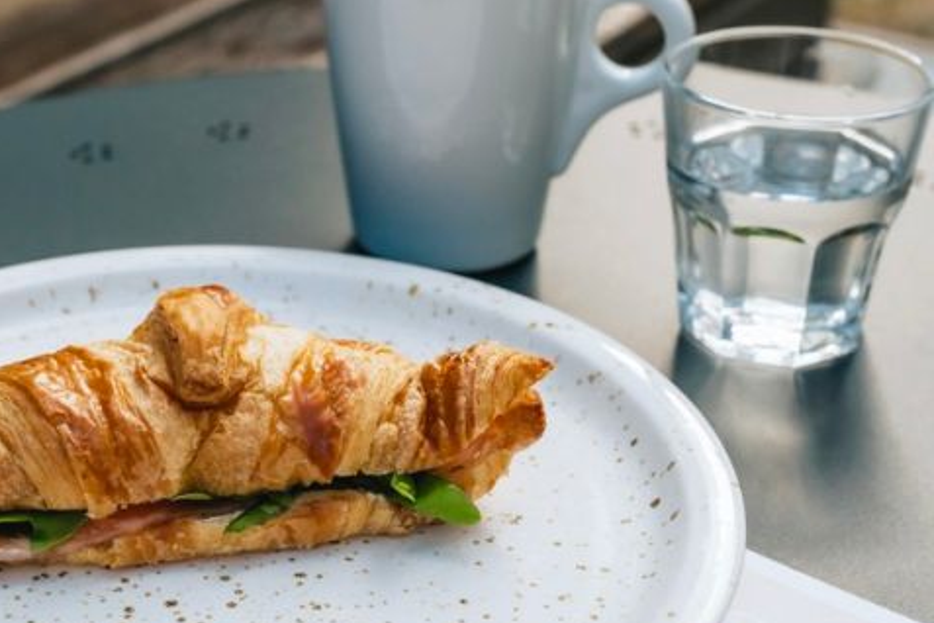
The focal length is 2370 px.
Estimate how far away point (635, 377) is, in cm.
59.1
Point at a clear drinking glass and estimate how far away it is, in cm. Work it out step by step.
Pixel: (786, 185)
Edges: (758, 361), (809, 32)
Span in the image = √((809 − 758)² + (361 − 32)²) = 333 px
Physical span ≈ 8.8 cm
Distance from the camera = focal length × physical span / span in the image = 2370 × 8.8 / 333 = 62.6 cm
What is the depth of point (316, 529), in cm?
55.4
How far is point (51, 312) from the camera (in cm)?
64.4
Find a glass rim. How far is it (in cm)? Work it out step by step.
Pixel: (799, 34)
Edges: (660, 61), (933, 81)
Span in the image = √((933 − 660)² + (81 − 61)²) = 274 px
Physical span ≈ 7.4 cm
Distance from the camera = focal length × physical span / span in the image = 2370 × 7.4 / 274 = 64.0 cm
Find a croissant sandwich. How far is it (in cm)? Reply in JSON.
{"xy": [183, 445], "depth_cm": 55.5}
